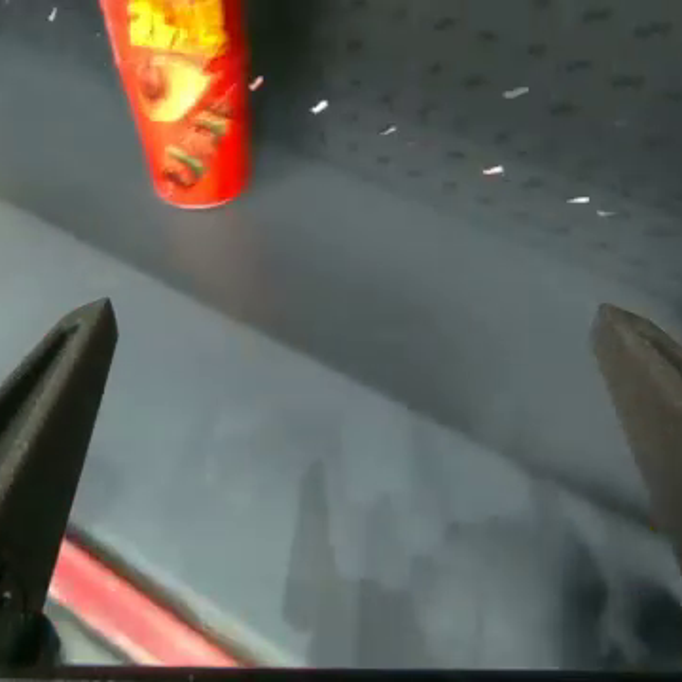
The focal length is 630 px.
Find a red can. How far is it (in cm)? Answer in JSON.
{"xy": [175, 36], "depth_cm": 32.9}
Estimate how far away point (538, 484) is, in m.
0.321
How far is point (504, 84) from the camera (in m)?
0.361
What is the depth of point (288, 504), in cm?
31.2
